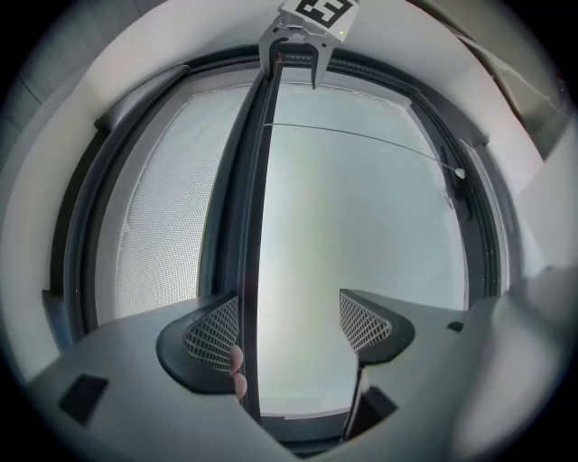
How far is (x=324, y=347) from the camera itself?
0.485 ft

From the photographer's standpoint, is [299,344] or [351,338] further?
[299,344]

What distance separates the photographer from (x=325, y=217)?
18.4 cm

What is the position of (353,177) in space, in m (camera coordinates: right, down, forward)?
(0.104, -0.085, 0.202)

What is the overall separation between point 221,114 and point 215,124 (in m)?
0.044

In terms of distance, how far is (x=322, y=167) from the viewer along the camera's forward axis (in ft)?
0.670

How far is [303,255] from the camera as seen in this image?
0.563 feet

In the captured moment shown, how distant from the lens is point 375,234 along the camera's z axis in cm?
18.0

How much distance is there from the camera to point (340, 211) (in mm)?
187

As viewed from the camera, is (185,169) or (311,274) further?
(185,169)

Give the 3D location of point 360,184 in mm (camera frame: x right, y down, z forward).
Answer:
(115, -73, 199)

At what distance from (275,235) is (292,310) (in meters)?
0.099

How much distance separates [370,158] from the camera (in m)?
0.215

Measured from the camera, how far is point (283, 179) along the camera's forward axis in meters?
0.197

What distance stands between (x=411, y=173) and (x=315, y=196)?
0.719 feet

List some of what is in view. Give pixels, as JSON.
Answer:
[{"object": "bar", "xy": [249, 226]}]

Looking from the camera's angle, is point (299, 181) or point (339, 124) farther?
point (339, 124)

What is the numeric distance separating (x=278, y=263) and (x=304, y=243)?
43 millimetres
